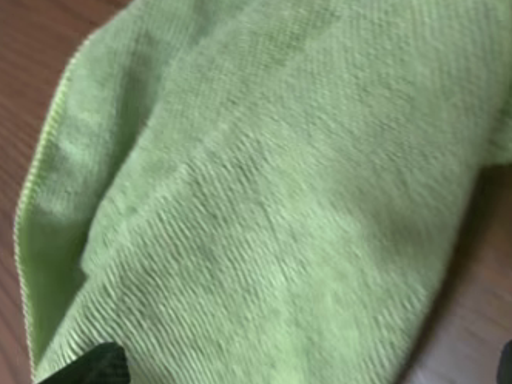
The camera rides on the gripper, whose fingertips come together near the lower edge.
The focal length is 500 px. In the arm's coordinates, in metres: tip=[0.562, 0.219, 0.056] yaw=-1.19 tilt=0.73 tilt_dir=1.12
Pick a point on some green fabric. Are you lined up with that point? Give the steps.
Green fabric: at (289, 107)
Where the gripper would land if lowered straight down: (399, 339)
Gap right in the image ≈ -0.018 m
Gap up in the image ≈ 0.060 m
Image right, in the arm's axes = (cos(yaw), sin(yaw)) = (cos(-1.19), sin(-1.19)) = (0.372, -0.928)
Image up, in the arm's axes = (-sin(yaw), cos(yaw)) = (0.928, 0.372)
Move = gap right × image right + gap up × image up = -0.018 × (0.372, -0.928) + 0.060 × (0.928, 0.372) = (0.049, 0.039) m
Goal = tip + move = (0.562, 0.219) + (0.049, 0.039) = (0.611, 0.258) m
Distance to move = √(0.049² + 0.039²) = 0.063 m
Lined up (within 0.02 m)? 0.063 ≥ 0.02, so no
